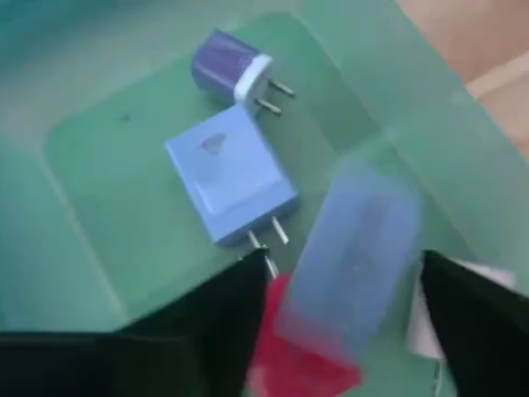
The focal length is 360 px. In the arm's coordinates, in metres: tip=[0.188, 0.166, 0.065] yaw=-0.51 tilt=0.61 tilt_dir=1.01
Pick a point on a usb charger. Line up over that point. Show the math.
Usb charger: at (231, 67)
Where the gripper would land: (324, 277)
Gap right in the picture ~ -0.048 m
Gap up in the picture ~ 0.102 m
Picture right, in the arm's axes = (cos(yaw), sin(yaw)) = (cos(-0.51), sin(-0.51)) = (0.873, -0.488)
Picture up, in the arm's axes = (-sin(yaw), cos(yaw)) = (0.488, 0.873)
Move = gap right * picture right + gap up * picture up = -0.048 * (0.873, -0.488) + 0.102 * (0.488, 0.873) = (0.008, 0.112) m
New position = tip + move = (0.188, 0.166) + (0.008, 0.112) = (0.196, 0.278) m
Distance to move = sqrt(0.008**2 + 0.112**2) = 0.112 m
Lined up before moving (within 0.02 m)? 0.112 >= 0.02, so no
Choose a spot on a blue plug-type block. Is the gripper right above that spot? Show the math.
Blue plug-type block: at (241, 192)
Where the gripper would land: (324, 277)
Gap right in the picture ~ -0.039 m
Gap up in the picture ~ 0.038 m
Picture right, in the arm's axes = (cos(yaw), sin(yaw)) = (cos(-0.51), sin(-0.51)) = (0.873, -0.488)
Picture up, in the arm's axes = (-sin(yaw), cos(yaw)) = (0.488, 0.873)
Move = gap right * picture right + gap up * picture up = -0.039 * (0.873, -0.488) + 0.038 * (0.488, 0.873) = (-0.016, 0.052) m
New position = tip + move = (0.188, 0.166) + (-0.016, 0.052) = (0.172, 0.218) m
Distance to move = sqrt((-0.016)**2 + 0.052**2) = 0.054 m
Lined up (within 0.02 m)? 0.054 >= 0.02, so no
